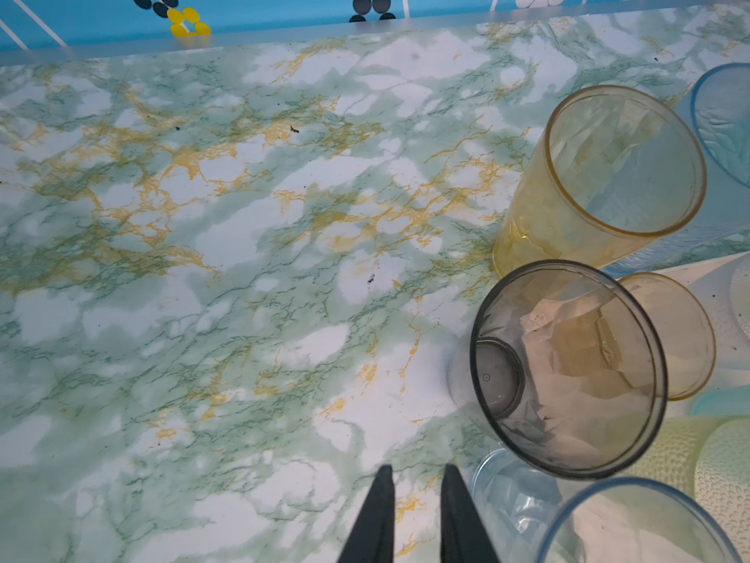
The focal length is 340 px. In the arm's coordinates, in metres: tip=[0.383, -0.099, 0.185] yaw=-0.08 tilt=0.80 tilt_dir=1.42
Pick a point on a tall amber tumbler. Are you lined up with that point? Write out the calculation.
Tall amber tumbler: pixel (577, 210)
Where the gripper would land if it went straight down: (395, 439)
Gap right in the picture ≈ 0.080 m
Gap up in the picture ≈ 0.101 m
Picture right, in the arm's axes = (cos(yaw), sin(yaw)) = (cos(-0.08), sin(-0.08)) = (0.997, -0.080)
Picture up, in the arm's axes = (-sin(yaw), cos(yaw)) = (0.080, 0.997)
Move = gap right * picture right + gap up * picture up = 0.080 * (0.997, -0.080) + 0.101 * (0.080, 0.997) = (0.088, 0.094) m
Goal = tip + move = (0.383, -0.099) + (0.088, 0.094) = (0.471, -0.005) m
Length of the move = sqrt(0.088^2 + 0.094^2) = 0.129 m
Lined up (within 0.02 m)? 0.129 >= 0.02, so no
